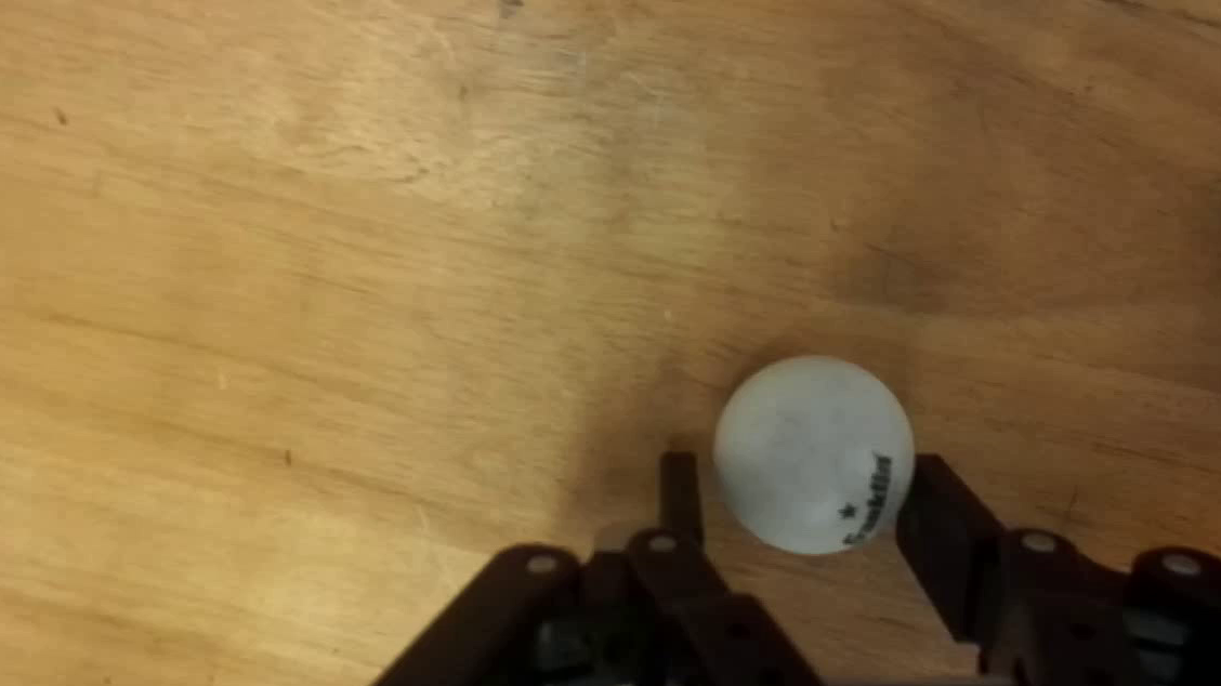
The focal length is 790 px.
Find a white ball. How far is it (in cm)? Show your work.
Location: (815, 439)
Endpoints: (714, 454), (914, 454)
Apparent span = 914 - 714 = 200 px
True span ≈ 3.9 cm
Distance = focal length · true span / apparent span = 790 · 3.9 / 200 = 15.4 cm
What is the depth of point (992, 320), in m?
0.179
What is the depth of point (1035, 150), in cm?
17.4
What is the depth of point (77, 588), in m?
0.187
